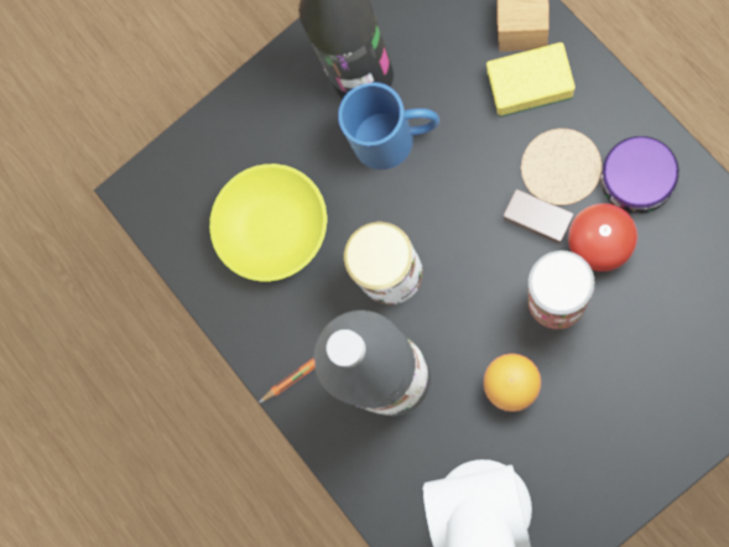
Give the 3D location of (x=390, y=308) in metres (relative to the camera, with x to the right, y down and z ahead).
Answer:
(0.031, 0.042, 1.133)

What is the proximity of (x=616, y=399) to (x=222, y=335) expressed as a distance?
0.47 metres

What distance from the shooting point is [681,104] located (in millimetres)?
1932

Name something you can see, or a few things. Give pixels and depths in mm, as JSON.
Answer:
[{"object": "coaster", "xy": [561, 167], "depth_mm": 1127}, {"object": "sponge", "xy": [530, 79], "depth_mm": 1122}, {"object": "bowl", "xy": [267, 222], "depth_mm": 1174}, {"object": "mug", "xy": [378, 120], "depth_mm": 1175}]

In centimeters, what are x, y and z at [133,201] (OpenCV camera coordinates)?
(-29.0, -9.1, 121.3)

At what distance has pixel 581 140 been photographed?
1.13 m

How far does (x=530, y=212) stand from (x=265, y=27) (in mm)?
1181

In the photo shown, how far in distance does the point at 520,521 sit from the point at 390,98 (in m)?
0.51

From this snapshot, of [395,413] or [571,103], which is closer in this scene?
[395,413]

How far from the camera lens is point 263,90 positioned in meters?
1.21

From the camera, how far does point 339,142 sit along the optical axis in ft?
3.88

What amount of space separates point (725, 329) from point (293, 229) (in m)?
0.51

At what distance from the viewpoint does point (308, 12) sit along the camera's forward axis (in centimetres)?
98.9

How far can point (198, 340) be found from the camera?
200.3 centimetres

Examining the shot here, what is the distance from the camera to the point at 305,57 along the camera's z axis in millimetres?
1211

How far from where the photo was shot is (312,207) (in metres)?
1.16
